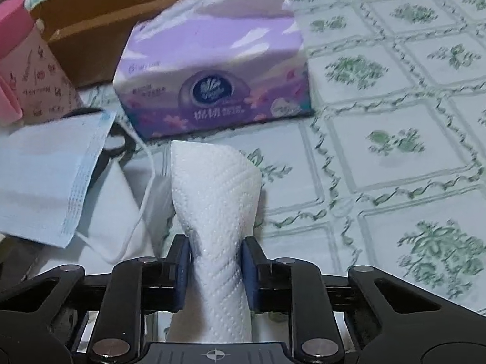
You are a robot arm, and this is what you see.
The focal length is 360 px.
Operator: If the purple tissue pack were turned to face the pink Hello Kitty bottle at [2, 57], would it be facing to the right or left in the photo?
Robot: left
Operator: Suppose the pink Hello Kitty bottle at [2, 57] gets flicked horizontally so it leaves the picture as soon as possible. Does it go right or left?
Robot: left
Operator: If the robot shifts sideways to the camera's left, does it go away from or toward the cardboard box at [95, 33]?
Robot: toward
